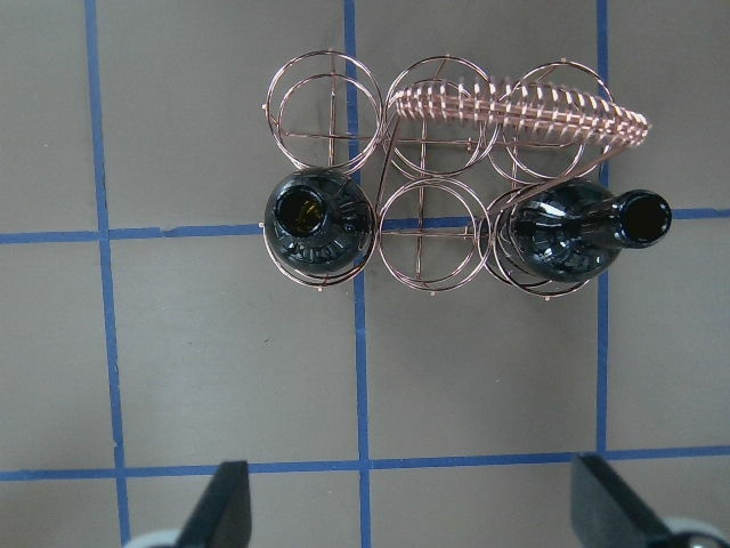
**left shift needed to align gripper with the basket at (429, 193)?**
no

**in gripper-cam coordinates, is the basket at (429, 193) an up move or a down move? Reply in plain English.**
Looks like up.

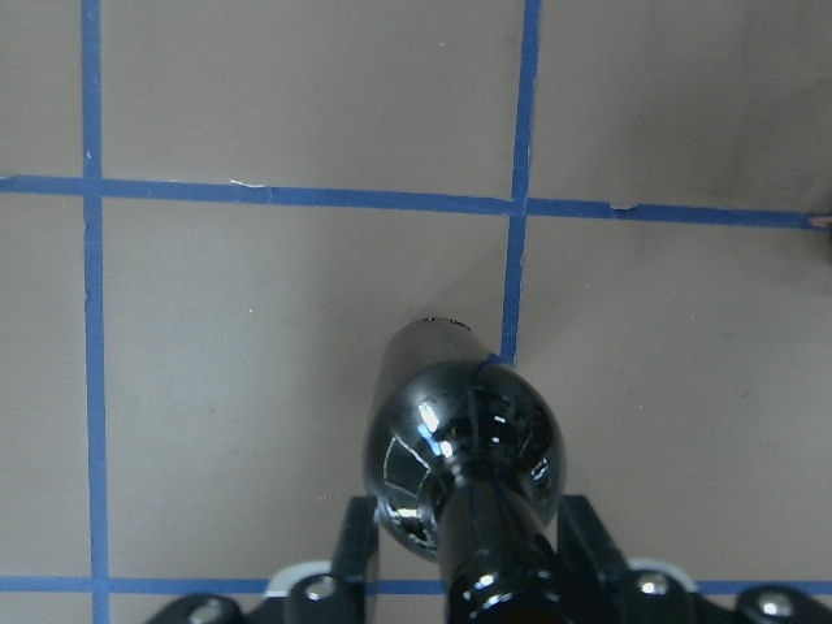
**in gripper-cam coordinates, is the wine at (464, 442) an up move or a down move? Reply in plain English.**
Looks like up.

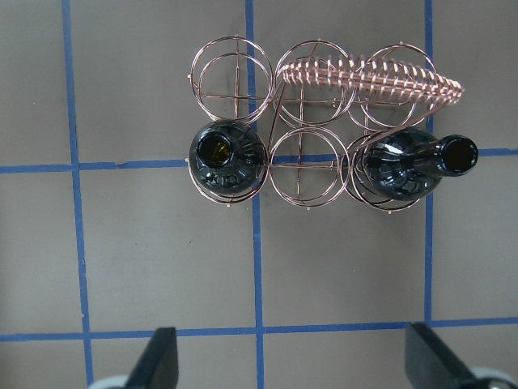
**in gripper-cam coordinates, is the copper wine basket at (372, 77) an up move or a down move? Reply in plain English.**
Looks like up.

